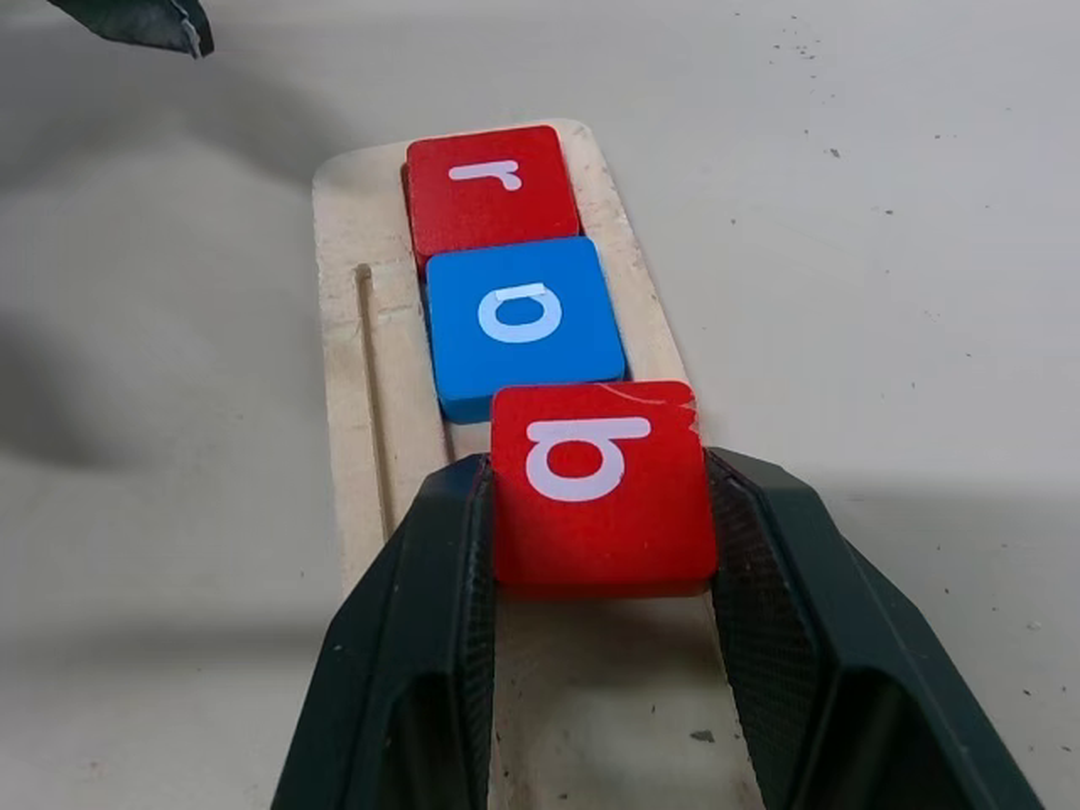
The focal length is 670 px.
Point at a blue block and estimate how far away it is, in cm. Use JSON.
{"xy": [545, 329], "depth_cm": 10.7}
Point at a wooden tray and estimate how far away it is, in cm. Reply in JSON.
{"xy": [604, 684], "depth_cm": 8.9}
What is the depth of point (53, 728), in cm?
9.0
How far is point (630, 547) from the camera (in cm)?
8.7
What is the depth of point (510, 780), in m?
0.083
